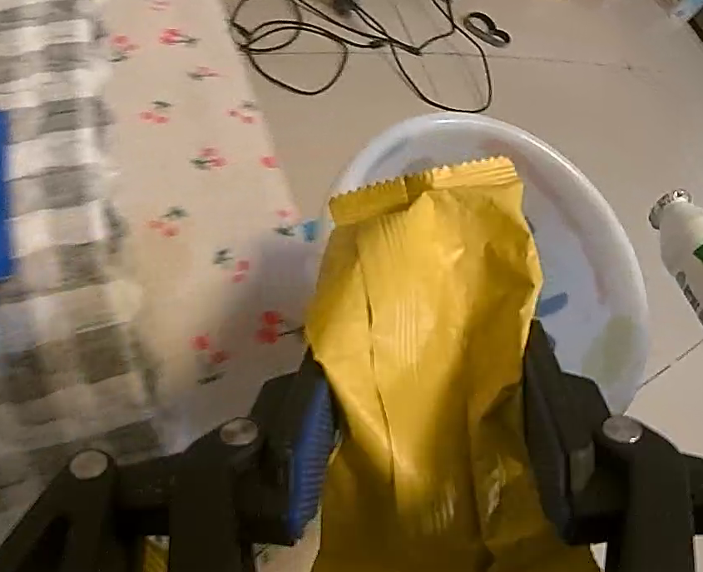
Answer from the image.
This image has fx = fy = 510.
**Is it the spot at [390, 485] or the spot at [419, 32] that's farther from the camera?**
spot at [419, 32]

**i need the depth for the spot at [493, 339]
Answer in meters. Number only.**
0.099

**Give me the depth of the spot at [389, 96]. Answer in meters. Number only.**
0.672

**Would the spot at [187, 159] be more than 0.08 meters from the camera in this shot?**
yes

**Distance of the spot at [64, 47] from the lens (meters)? Number only.**
0.191

**What is the direct line distance between the spot at [493, 339] and the spot at [64, 47] (meters)? Number only.**
0.220

**Q: distance between the spot at [389, 96] and the spot at [59, 19] (meters)? Number only.**
0.537

